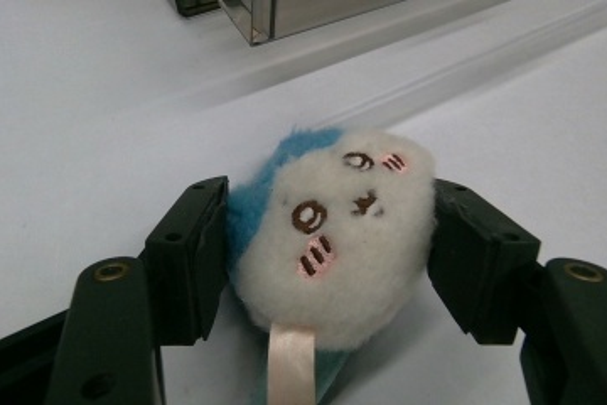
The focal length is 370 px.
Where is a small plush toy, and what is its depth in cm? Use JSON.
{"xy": [329, 215], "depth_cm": 7.6}
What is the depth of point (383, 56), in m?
0.166
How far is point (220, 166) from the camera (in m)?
0.129
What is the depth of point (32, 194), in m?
0.117
